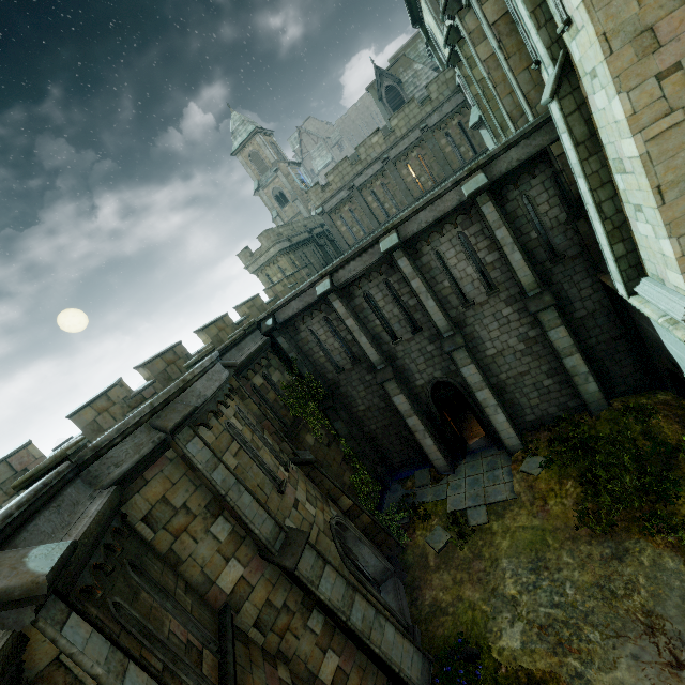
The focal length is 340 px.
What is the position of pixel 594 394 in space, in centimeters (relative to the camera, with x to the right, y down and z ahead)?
(889, 183, 1208)

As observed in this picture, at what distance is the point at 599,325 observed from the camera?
1196 cm

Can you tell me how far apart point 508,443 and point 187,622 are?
12.2 meters

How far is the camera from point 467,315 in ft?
43.7

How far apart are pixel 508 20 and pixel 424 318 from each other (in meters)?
9.12

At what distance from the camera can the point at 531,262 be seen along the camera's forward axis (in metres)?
11.9

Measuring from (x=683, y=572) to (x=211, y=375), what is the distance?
41.0 ft

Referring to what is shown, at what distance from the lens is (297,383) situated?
16.3m

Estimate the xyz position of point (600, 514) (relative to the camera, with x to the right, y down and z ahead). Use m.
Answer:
(7.36, 4.89, 9.75)

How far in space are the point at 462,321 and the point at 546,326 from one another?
2.84m

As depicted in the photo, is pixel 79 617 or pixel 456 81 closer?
pixel 79 617

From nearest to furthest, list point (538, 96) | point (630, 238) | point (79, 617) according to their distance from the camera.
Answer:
point (79, 617)
point (630, 238)
point (538, 96)

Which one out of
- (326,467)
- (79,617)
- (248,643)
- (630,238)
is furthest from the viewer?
(326,467)

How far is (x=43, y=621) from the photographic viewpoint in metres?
3.47

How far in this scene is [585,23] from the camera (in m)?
6.28

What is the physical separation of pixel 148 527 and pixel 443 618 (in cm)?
929

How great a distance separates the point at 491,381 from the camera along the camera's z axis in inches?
549

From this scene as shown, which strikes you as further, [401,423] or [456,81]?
[456,81]

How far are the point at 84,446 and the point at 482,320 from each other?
41.5 ft

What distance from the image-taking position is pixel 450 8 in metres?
12.3

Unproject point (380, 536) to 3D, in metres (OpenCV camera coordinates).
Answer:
(1.46, 7.49, 13.20)

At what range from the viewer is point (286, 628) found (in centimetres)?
809

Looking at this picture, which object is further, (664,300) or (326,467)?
(326,467)
